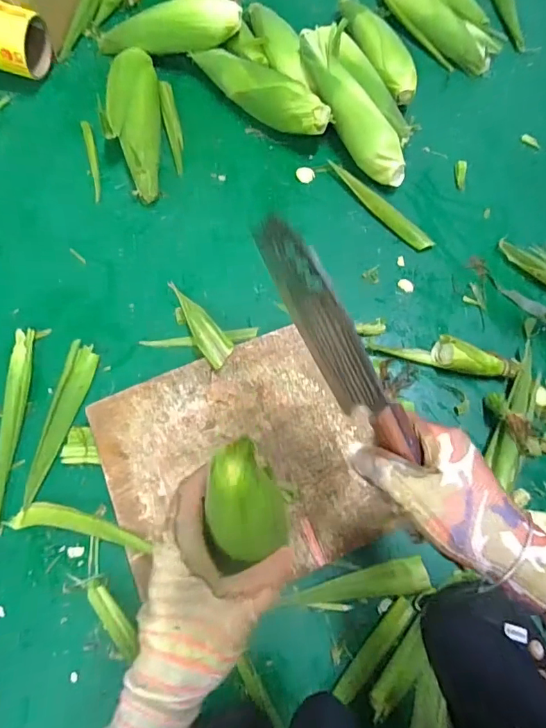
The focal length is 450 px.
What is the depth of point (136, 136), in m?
0.62
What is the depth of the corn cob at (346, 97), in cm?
65.9
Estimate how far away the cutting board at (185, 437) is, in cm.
50.5
